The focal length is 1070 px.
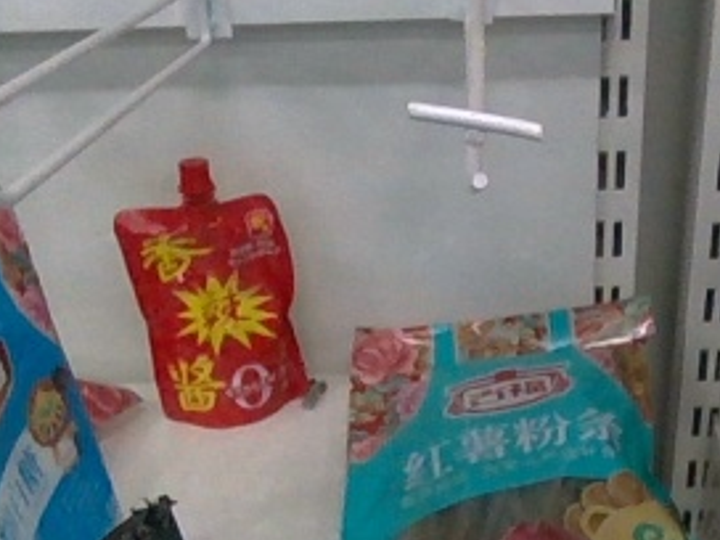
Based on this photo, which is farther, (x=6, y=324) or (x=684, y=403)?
(x=684, y=403)

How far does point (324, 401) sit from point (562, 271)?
18.1 cm

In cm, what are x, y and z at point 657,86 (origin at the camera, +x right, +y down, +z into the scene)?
(18.8, -11.7, 66.1)

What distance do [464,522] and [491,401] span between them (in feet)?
0.35

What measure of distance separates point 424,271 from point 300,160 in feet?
0.36

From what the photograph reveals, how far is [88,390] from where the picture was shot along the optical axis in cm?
69.2

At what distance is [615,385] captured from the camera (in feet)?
2.05

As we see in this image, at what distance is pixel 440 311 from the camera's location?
2.368 feet

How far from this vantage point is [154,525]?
97 mm

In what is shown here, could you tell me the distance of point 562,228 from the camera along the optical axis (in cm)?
69.3

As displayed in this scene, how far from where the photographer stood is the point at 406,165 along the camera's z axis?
0.68 meters

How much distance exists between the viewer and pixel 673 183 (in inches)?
27.33

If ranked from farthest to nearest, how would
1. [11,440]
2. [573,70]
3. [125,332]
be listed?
[125,332] > [573,70] > [11,440]

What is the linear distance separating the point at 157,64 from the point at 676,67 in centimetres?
31.4

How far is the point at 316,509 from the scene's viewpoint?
621 mm

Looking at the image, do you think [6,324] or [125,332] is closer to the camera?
[6,324]

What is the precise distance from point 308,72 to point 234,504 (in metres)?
0.26

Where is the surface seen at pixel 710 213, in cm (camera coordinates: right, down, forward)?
(22.9, -3.8, 67.7)

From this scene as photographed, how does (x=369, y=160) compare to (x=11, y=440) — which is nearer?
(x=11, y=440)

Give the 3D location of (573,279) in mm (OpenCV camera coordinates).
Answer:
(143, 6, 709)

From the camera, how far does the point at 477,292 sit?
28.14 inches

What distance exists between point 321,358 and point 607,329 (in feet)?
0.64

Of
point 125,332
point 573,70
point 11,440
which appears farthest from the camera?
point 125,332
